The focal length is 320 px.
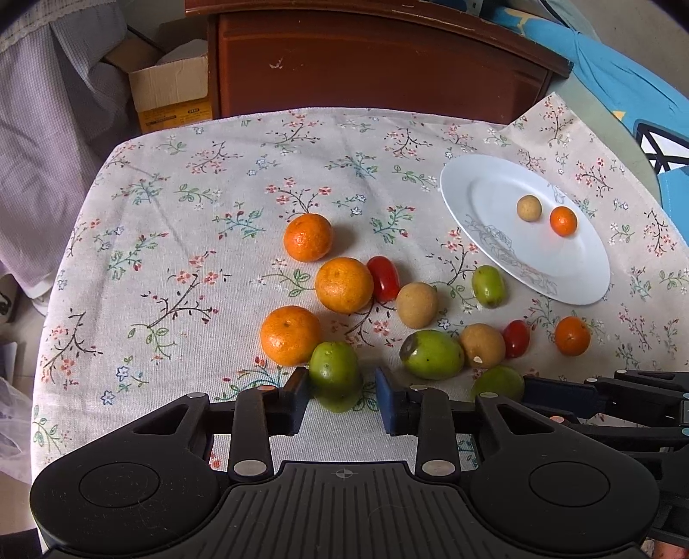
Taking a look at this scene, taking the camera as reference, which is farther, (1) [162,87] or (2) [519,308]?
(1) [162,87]

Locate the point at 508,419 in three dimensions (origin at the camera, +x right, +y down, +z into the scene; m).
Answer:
(0.049, 0.037, 0.084)

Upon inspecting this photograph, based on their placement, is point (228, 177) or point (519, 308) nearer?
point (519, 308)

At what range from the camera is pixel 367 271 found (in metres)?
0.193

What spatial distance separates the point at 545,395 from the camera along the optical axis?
153 millimetres

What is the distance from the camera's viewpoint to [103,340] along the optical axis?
0.162 metres

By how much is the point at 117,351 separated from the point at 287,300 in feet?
0.382

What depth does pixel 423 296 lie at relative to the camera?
0.189 meters

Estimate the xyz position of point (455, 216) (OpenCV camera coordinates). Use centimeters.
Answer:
(9.0, -6.6, 24.7)

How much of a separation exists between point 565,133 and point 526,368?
37.2 centimetres

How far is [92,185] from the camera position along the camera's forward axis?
0.242m

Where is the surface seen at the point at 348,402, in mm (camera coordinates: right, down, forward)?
(1, 52, 153)

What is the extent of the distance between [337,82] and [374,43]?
66mm

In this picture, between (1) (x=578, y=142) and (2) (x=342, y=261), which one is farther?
(1) (x=578, y=142)

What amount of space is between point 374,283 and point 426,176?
0.162m

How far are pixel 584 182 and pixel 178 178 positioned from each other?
1.597ft

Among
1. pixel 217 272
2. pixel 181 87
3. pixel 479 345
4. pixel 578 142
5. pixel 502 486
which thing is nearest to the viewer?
pixel 502 486

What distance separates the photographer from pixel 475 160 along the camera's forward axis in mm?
318

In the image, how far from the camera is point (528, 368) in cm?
19.3

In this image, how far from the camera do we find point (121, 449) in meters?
0.057

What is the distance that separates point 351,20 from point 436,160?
0.186m

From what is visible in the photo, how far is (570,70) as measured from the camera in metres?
0.294

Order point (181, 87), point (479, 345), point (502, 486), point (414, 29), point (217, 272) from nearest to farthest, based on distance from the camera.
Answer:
point (502, 486), point (479, 345), point (217, 272), point (414, 29), point (181, 87)
